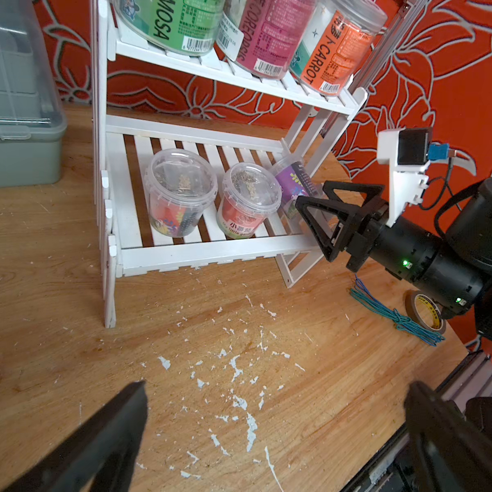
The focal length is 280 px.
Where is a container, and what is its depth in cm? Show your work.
Position in the image: (250, 187)
Edges: (244, 237), (255, 164)
Size in the image = √((255 - 244)² + (237 - 164)²) = 74 px
True size ≈ 8.4 cm
Distance from the camera = focal length × true size / size in the image = 280 × 8.4 / 74 = 31.8 cm
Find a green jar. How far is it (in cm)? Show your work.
Position in the image: (179, 24)
Edges: (131, 27), (218, 27)
Size in the image = 218 - 131 = 87 px
True size ≈ 6.9 cm
Distance from the camera = focal length × true size / size in the image = 280 × 6.9 / 87 = 22.2 cm
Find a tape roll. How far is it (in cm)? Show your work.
Position in the image: (420, 306)
Edges: (405, 297), (445, 325)
Size in the image = √((445 - 405)² + (325 - 297)²) = 49 px
True size ≈ 11.0 cm
Distance from the camera = focal length × true size / size in the image = 280 × 11.0 / 49 = 62.9 cm
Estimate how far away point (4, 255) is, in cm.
34.0
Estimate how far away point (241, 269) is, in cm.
48.7
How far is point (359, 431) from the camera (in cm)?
42.0
